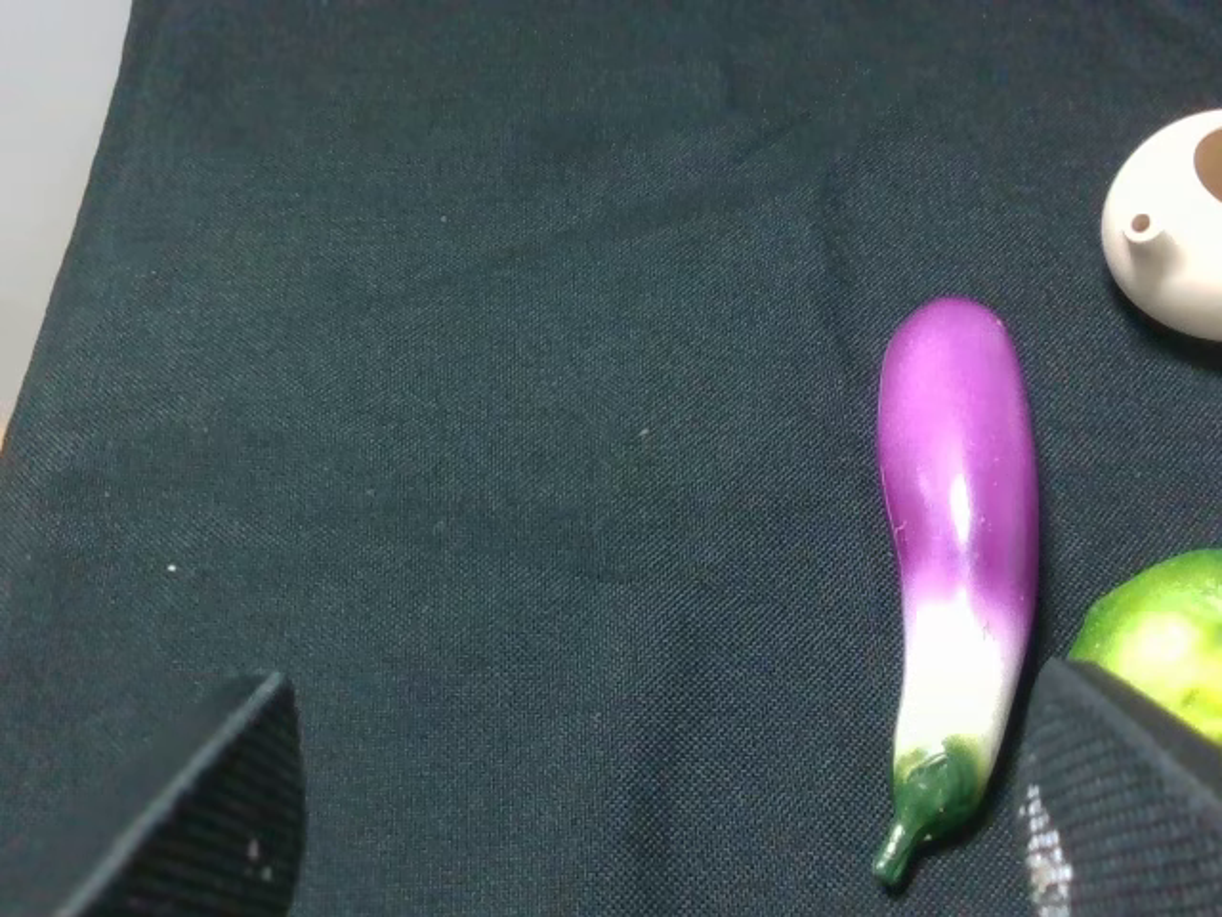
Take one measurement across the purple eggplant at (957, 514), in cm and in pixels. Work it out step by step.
Real size ~ 17.8 cm
Endpoints: (955, 828), (959, 301)
Size in pixels = sqrt((959 - 955)**2 + (828 - 301)**2) = 527 px
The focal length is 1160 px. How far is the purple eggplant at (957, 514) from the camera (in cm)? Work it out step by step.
Depth = focal length * real size / size in pixels = 1160 * 17.8 / 527 = 39.2 cm
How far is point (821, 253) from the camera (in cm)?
46.4
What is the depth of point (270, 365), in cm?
44.2
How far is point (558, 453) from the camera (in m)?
0.418
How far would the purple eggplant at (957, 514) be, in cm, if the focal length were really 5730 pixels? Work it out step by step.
Depth = focal length * real size / size in pixels = 5730 * 17.8 / 527 = 193.5 cm
